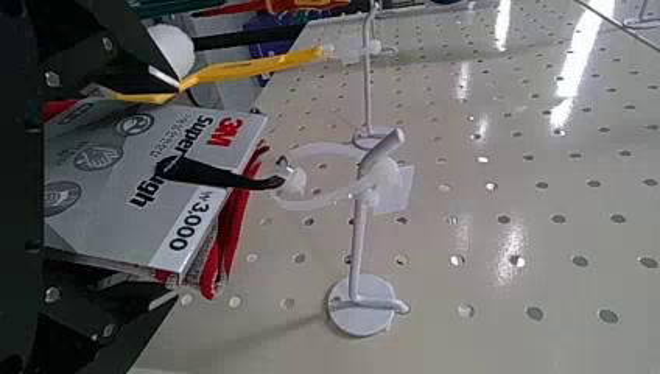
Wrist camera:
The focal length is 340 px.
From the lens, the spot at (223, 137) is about 0.129 metres away.
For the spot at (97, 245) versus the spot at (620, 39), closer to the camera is the spot at (97, 245).
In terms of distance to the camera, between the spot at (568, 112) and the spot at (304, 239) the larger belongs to the spot at (568, 112).
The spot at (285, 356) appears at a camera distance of 0.152 metres.
